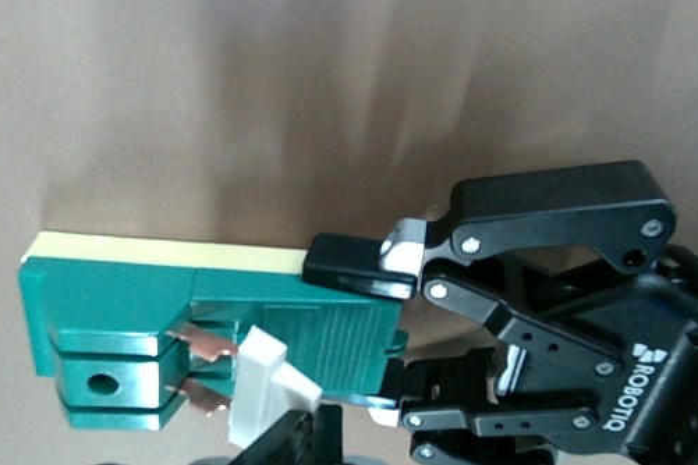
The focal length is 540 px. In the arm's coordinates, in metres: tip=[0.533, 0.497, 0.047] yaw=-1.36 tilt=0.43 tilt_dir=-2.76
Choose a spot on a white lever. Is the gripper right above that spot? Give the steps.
White lever: pixel (266, 384)
Spot straight below the gripper: (302, 383)
Offset right in the picture: about -0.010 m
Offset up in the picture: about 0.025 m
Picture right, in the arm's axes = (cos(yaw), sin(yaw)) = (cos(-1.36), sin(-1.36)) = (0.209, -0.978)
Picture up, in the arm's axes = (-sin(yaw), cos(yaw)) = (0.978, 0.209)
Move = offset right * picture right + offset up * picture up = -0.010 * (0.209, -0.978) + 0.025 * (0.978, 0.209) = (0.022, 0.015) m
Goal = tip + move = (0.533, 0.497) + (0.022, 0.015) = (0.555, 0.512) m
Length of the move = sqrt(0.022^2 + 0.015^2) = 0.027 m
Lined up (within 0.02 m)? 0.027 >= 0.02, so no
